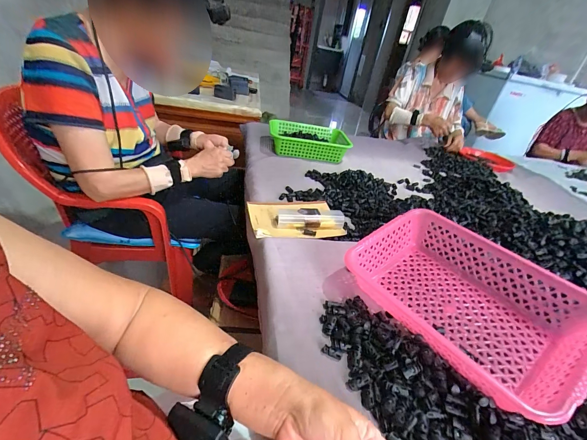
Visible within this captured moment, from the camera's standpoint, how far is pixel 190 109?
1721 millimetres

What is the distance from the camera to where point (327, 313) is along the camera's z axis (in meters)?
0.457

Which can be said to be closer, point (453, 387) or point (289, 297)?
point (453, 387)

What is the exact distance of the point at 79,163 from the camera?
23.35 inches

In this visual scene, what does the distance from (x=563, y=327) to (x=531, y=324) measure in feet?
0.117

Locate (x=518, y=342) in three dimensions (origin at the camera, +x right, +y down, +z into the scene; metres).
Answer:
(0.331, 0.180, 0.428)

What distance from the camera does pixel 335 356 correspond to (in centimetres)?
39.9

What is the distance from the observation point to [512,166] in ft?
4.412

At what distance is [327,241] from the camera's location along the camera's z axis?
2.074ft

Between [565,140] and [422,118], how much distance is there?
1163mm

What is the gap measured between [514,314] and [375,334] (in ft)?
0.786

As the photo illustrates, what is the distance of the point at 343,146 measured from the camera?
1028 millimetres

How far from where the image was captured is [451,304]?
1.576 ft

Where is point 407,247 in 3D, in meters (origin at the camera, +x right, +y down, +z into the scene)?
(0.226, 0.054, 0.576)

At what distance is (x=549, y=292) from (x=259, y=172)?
0.726m

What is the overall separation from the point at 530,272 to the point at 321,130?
2.871ft

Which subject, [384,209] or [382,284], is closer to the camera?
[382,284]

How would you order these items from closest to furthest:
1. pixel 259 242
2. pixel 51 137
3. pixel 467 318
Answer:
pixel 467 318
pixel 259 242
pixel 51 137

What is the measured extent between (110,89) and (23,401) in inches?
26.73

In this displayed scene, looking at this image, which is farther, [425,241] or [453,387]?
[425,241]

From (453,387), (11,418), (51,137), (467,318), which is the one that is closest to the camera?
(11,418)

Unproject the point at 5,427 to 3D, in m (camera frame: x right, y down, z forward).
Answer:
(-0.150, 0.108, 0.151)

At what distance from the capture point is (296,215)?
65.6 centimetres
